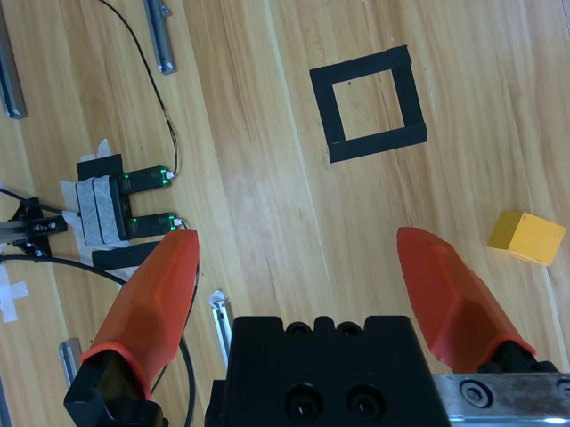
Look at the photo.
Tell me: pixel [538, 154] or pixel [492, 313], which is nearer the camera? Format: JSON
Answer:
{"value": "pixel [492, 313]"}
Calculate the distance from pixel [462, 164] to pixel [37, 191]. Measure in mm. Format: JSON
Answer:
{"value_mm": 477}
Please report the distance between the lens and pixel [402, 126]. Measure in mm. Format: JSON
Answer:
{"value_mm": 361}
